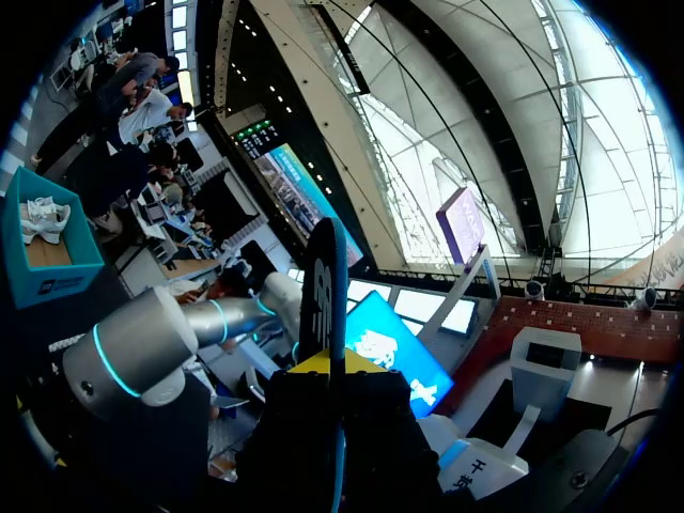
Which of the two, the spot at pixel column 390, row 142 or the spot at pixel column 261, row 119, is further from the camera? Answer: The spot at pixel column 261, row 119.
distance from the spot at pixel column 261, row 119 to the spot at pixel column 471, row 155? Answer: 5.91 m.
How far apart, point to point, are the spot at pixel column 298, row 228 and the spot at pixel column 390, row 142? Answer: 3.30 m.
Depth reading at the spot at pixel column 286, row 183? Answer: 5.89 m.
